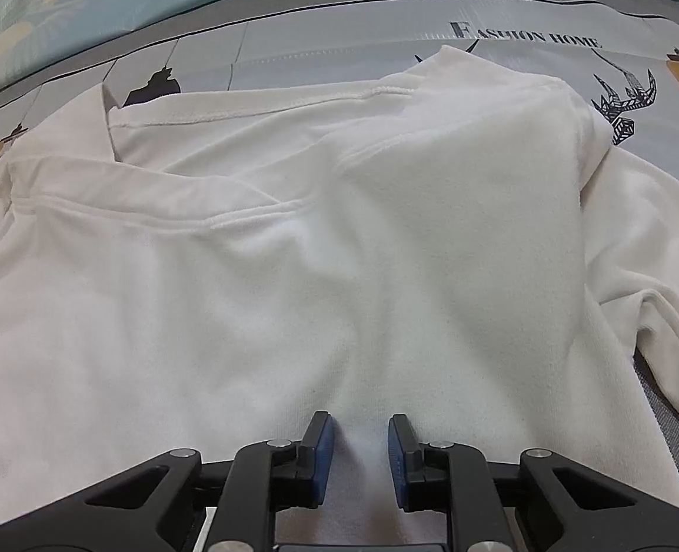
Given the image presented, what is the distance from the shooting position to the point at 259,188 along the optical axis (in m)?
0.21

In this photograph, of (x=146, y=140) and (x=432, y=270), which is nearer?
(x=432, y=270)

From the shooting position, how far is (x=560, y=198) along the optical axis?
15.6 centimetres

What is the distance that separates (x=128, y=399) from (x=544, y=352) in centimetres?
16.7

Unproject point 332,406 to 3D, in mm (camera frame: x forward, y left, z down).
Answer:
(157, 3, 48)

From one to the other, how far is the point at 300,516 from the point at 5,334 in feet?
0.65

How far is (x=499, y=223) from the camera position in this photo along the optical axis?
0.16m

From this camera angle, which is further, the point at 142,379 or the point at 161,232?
the point at 161,232

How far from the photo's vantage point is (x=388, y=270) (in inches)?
6.81

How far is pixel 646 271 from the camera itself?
6.89 inches

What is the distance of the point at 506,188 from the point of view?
16.6 cm

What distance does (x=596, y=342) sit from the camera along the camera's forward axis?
14.1 centimetres

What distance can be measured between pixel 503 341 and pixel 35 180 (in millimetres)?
295

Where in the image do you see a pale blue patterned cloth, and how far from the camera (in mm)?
(70, 4), 417 mm

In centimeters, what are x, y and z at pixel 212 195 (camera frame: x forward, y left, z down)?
(21.6, 6.5, -4.2)

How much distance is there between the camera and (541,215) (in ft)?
0.51

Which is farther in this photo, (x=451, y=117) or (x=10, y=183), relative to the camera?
(x=10, y=183)

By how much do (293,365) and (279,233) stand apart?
0.06 m
